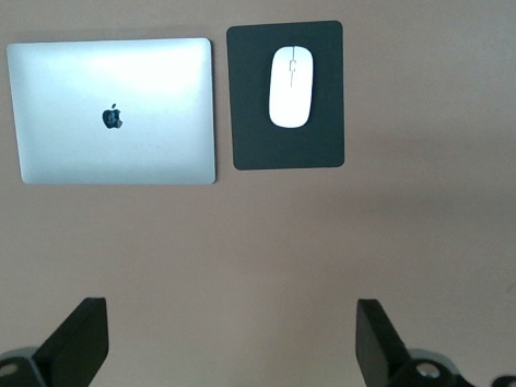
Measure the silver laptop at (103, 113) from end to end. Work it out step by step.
Physical size ≈ 30.5 cm
Opposite edges: (14, 116), (212, 110)
Size in the image = √((212 - 14)² + (116 - 110)²) = 198 px
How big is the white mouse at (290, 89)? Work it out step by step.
Physical size ≈ 11.5 cm
Opposite edges: (288, 127), (294, 45)
Size in the image = √((294 - 288)² + (127 - 45)²) = 82 px
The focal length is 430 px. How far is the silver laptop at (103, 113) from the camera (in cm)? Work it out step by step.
Depth = focal length × physical size / size in the image = 430 × 30.5 / 198 = 66.2 cm
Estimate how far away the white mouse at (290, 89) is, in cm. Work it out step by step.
Depth = focal length × physical size / size in the image = 430 × 11.5 / 82 = 60.3 cm
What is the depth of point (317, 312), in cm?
67.3
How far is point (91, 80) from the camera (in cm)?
62.0
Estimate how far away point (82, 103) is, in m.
0.628
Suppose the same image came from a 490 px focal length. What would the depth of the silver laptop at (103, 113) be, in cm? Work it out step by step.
Depth = focal length × physical size / size in the image = 490 × 30.5 / 198 = 75.5 cm
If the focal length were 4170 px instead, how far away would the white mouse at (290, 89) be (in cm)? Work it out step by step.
Depth = focal length × physical size / size in the image = 4170 × 11.5 / 82 = 584.8 cm
